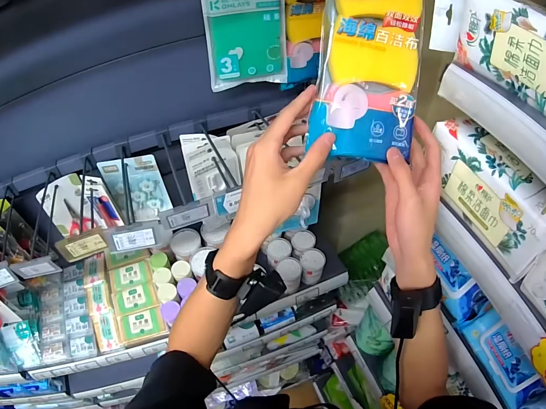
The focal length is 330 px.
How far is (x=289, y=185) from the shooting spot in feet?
1.110

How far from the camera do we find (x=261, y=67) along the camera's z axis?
543 millimetres

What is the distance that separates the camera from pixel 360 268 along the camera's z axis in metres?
1.181

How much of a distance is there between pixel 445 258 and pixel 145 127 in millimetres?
577

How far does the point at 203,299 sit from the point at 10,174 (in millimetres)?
495

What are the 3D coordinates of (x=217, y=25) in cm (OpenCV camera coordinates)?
(-9.0, -29.1, 47.5)

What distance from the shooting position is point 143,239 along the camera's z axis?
1.464ft

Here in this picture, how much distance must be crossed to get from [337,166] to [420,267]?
9.10 inches

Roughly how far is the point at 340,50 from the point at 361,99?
6.0 cm

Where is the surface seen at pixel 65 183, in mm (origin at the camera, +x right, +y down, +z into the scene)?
(-415, -39, 566)

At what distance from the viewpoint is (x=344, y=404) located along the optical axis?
120.4 centimetres

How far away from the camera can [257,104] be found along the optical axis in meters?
0.646

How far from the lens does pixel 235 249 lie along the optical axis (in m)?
0.365

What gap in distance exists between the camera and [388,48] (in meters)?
0.325

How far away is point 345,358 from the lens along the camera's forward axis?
1.191 metres

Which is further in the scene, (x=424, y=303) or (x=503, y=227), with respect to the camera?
(x=424, y=303)

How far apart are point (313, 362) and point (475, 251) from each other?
4.444 feet

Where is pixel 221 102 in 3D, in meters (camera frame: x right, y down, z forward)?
(-0.101, -0.199, 0.621)

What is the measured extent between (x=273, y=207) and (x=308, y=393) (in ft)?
4.918
